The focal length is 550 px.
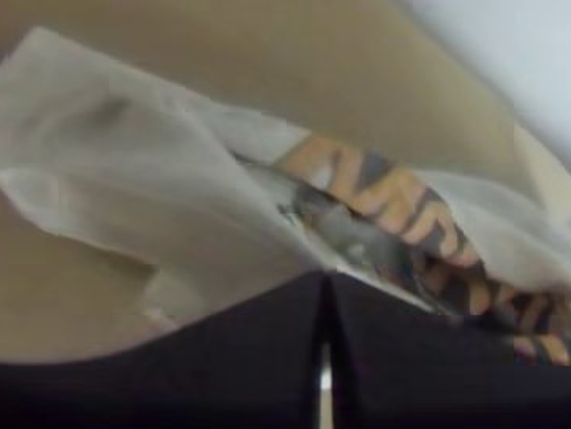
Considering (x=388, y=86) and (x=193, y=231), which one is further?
(x=388, y=86)

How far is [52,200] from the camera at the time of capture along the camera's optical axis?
22.5cm

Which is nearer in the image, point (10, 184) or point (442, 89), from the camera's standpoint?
point (10, 184)

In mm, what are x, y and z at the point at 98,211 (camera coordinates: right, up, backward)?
(-82, 0, -229)

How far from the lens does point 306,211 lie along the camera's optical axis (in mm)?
281

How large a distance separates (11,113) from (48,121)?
19mm

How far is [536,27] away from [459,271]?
0.39 m

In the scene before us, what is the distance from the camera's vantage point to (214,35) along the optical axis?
0.33 metres

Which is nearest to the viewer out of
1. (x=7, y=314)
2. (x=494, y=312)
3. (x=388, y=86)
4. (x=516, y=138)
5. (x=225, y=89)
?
(x=7, y=314)

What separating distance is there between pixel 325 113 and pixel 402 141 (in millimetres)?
79

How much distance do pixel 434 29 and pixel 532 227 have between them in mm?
323

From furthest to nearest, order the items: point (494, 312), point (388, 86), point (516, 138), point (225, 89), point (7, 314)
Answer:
1. point (516, 138)
2. point (388, 86)
3. point (494, 312)
4. point (225, 89)
5. point (7, 314)

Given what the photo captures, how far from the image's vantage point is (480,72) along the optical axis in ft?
2.18

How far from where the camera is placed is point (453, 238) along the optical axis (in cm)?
34.2

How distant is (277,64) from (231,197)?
15.5cm

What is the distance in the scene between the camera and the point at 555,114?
27.37 inches

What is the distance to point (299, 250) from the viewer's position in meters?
0.24

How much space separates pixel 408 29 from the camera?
1.525 ft

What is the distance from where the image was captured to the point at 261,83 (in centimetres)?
34.2

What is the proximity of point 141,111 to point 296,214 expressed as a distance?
0.09m

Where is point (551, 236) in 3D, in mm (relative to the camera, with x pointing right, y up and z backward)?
(219, -23, -415)

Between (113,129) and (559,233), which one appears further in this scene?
(559,233)

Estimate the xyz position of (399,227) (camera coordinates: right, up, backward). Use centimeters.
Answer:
(6.7, -0.8, -31.6)
